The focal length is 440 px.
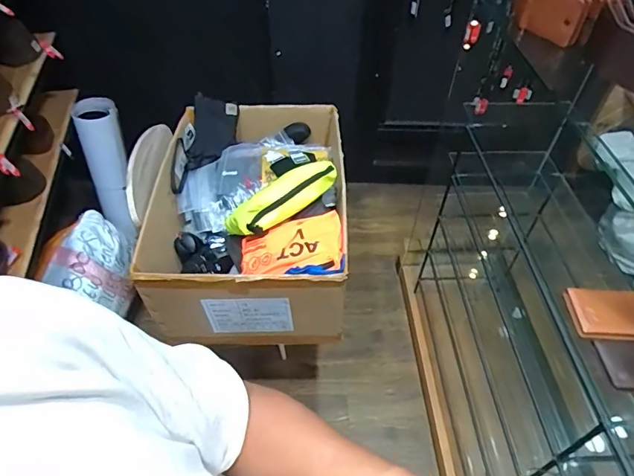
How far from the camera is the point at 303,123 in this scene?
57.14 inches

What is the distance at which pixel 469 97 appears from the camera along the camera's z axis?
6.164 ft

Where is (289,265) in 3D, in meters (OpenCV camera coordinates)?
(-0.064, 0.062, 1.010)

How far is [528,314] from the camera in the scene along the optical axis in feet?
5.556

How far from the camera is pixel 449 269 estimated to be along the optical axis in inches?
69.92

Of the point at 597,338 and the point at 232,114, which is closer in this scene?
the point at 597,338

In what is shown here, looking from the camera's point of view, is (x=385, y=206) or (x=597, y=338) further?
(x=385, y=206)

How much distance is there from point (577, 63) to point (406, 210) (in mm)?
1310

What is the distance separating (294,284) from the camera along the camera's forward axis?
40.04 inches

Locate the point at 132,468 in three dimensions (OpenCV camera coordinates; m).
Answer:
(-0.114, 0.143, 0.273)

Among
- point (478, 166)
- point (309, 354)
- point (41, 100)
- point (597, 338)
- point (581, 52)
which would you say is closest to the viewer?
point (597, 338)

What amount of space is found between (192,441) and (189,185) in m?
1.094

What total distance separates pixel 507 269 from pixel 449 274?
0.715 ft

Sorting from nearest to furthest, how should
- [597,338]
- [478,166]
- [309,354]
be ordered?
1. [597,338]
2. [478,166]
3. [309,354]

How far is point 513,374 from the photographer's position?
5.590ft

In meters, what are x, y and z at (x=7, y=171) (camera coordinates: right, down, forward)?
(-0.860, -0.185, 1.222)

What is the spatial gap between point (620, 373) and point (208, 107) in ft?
4.168

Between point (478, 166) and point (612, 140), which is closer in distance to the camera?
point (478, 166)

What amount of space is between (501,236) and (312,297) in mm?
924

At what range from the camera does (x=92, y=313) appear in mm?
319

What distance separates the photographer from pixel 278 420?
0.436 metres

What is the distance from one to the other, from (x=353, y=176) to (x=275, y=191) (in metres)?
1.196

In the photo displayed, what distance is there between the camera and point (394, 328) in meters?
1.744
